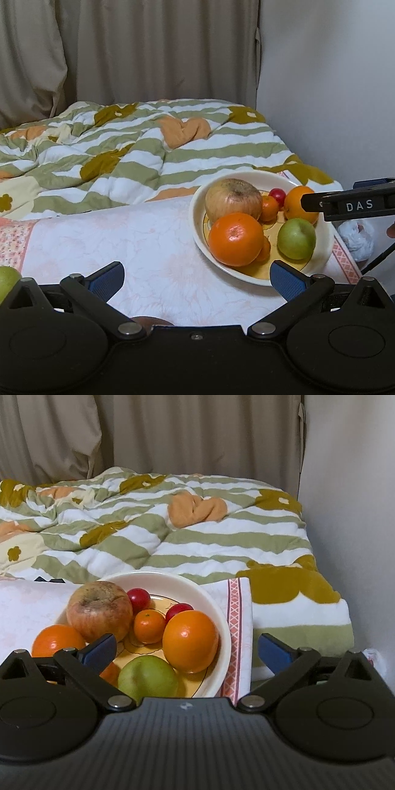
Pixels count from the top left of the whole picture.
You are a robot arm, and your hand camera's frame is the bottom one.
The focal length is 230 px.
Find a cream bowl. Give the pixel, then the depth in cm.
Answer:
[170, 577], 27.3 cm

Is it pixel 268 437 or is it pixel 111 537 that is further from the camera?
pixel 268 437

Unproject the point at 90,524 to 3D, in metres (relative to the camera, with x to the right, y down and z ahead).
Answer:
(-0.394, -0.250, 0.747)

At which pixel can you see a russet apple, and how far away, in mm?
(99, 607), 200 mm

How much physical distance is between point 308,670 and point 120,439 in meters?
1.40

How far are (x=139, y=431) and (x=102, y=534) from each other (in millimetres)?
800

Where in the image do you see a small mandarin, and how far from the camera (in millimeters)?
(149, 626), 228 millimeters

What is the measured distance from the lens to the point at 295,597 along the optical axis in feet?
1.31

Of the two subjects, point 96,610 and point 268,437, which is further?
point 268,437

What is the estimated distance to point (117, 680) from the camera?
19.8cm

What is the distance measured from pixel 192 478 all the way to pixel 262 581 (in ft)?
2.68

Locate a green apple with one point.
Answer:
(147, 678)

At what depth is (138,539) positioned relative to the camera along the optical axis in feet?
2.10

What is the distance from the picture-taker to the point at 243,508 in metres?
0.81

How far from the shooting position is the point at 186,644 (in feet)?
0.62

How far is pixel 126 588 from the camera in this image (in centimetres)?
28.1

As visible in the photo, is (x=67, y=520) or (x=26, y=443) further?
(x=26, y=443)

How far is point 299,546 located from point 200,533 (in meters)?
0.32

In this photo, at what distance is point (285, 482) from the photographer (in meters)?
1.10

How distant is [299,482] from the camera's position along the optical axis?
3.330ft

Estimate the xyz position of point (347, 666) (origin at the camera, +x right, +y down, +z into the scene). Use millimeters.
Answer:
(59, 29, 72)
